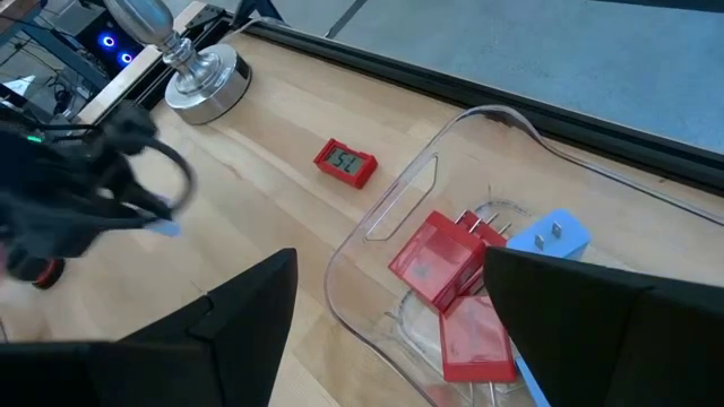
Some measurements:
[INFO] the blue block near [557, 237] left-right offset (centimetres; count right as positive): 11.3
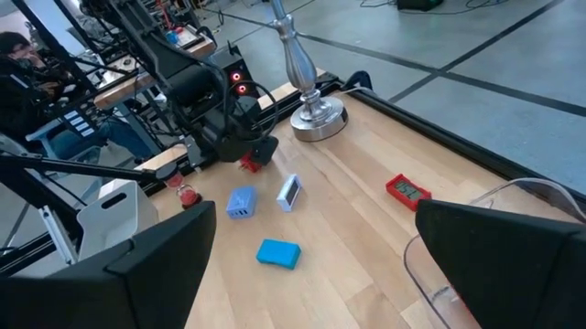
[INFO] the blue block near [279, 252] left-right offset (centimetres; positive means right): -3.0
